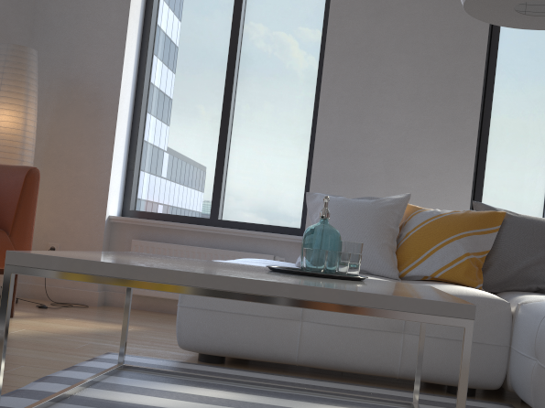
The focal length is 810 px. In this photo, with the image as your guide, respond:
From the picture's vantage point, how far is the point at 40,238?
5316 mm

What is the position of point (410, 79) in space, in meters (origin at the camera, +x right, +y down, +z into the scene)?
(0.87, -0.78, 5.13)

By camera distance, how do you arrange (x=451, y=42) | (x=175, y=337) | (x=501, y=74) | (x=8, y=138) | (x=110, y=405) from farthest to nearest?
(x=501, y=74), (x=451, y=42), (x=8, y=138), (x=175, y=337), (x=110, y=405)

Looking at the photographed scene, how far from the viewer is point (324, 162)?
5.16 m

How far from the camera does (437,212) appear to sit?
4001 millimetres

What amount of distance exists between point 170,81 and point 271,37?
30.5 inches

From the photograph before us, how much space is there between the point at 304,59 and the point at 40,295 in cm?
240

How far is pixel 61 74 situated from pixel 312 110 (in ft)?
5.59

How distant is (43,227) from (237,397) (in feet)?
9.95

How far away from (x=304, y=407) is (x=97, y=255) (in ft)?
2.89

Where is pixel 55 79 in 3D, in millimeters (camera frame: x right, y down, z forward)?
(-1433, -824, 5368)

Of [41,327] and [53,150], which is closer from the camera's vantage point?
[41,327]

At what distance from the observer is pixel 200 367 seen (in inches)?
126

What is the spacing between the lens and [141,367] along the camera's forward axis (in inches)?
116

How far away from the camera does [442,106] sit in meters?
5.11

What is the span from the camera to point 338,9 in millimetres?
5210

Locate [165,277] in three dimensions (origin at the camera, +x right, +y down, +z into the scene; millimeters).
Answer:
(-247, 170, 1864)

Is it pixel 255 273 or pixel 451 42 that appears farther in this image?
pixel 451 42

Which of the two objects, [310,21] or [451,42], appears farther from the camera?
[310,21]

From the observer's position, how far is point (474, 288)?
12.2 feet

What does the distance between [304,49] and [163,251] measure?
172cm

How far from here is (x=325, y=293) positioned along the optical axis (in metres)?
1.83

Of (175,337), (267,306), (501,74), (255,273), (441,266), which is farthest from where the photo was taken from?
(501,74)
